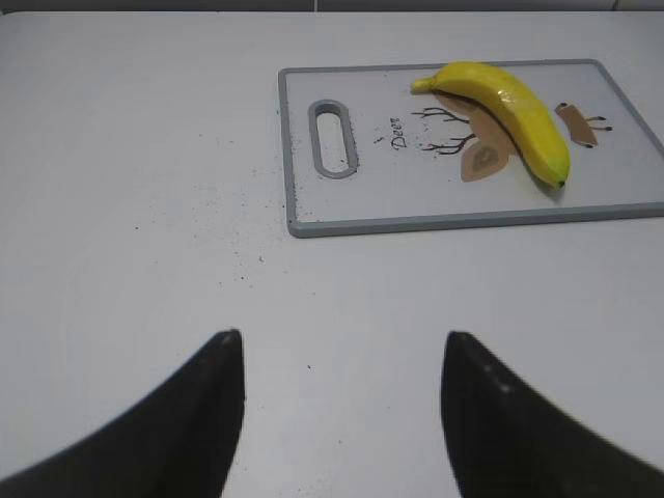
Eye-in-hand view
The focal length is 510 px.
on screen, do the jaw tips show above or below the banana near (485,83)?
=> below
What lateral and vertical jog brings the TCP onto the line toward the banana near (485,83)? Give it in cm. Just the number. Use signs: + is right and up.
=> 13.9, 3.6
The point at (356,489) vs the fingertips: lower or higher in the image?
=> lower
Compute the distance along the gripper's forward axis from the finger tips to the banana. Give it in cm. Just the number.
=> 40.9
